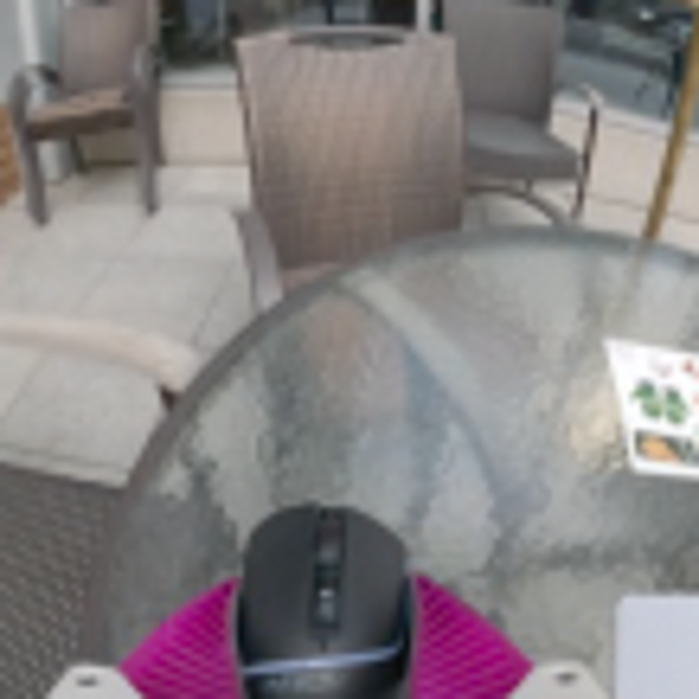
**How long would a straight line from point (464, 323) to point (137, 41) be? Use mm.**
~2428 mm

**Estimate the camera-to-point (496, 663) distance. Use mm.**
~99 mm

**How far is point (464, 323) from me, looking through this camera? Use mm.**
~499 mm

